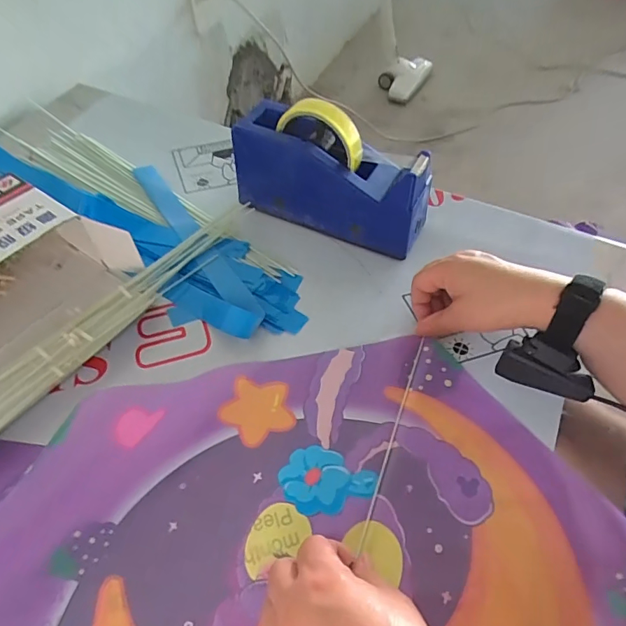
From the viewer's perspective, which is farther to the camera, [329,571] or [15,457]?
[15,457]

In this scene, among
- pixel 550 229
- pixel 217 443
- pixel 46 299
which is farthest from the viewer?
pixel 550 229

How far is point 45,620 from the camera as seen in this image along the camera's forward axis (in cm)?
31.5

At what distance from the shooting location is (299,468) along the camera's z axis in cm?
37.3

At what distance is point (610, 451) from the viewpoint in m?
0.388

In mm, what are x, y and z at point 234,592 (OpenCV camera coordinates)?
(-53, 191, 323)

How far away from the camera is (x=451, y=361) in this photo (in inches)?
16.75

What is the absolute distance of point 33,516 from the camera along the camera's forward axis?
332mm

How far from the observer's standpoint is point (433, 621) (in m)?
0.310

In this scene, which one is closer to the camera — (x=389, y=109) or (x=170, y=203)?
(x=170, y=203)

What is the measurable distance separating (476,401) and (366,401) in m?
0.096

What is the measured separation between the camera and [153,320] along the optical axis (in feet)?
1.508

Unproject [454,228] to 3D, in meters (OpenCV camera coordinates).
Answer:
(0.159, -0.095, 0.533)

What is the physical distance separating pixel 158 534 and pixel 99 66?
0.782m

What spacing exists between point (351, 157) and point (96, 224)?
24.3 centimetres

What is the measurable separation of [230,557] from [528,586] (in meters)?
0.208

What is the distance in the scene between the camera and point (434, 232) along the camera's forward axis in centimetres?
52.9

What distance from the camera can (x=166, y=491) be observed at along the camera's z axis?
36.4cm

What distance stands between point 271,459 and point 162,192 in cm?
34.6

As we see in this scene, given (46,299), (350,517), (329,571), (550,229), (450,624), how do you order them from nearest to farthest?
(329,571), (450,624), (350,517), (46,299), (550,229)

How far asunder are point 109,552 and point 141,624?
0.055 meters

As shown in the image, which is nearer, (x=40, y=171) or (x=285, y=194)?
(x=285, y=194)

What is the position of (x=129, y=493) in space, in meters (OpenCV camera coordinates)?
(-0.138, 0.136, 0.359)
